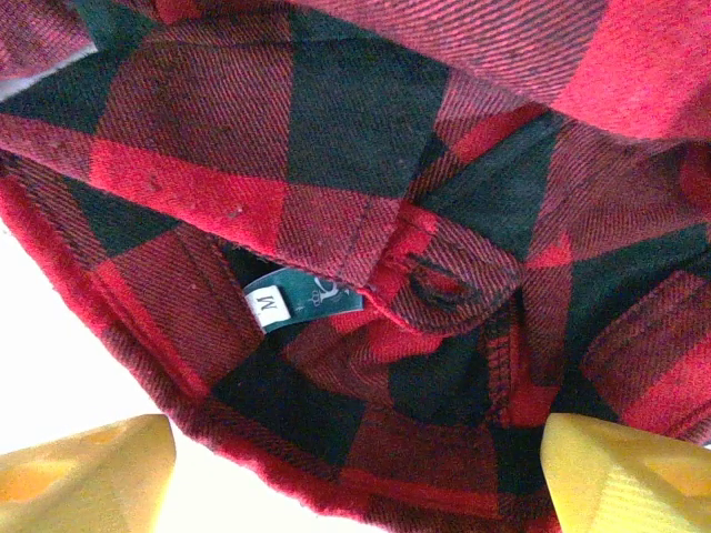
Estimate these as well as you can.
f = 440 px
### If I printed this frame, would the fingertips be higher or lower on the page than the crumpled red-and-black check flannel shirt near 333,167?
Lower.

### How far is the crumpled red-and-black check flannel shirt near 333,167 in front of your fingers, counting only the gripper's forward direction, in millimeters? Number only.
15

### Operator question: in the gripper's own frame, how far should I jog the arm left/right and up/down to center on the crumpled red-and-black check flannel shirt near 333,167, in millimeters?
left by 5; up by 54

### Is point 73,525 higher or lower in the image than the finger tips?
Lower.

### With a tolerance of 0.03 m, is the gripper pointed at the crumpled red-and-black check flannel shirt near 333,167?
No.

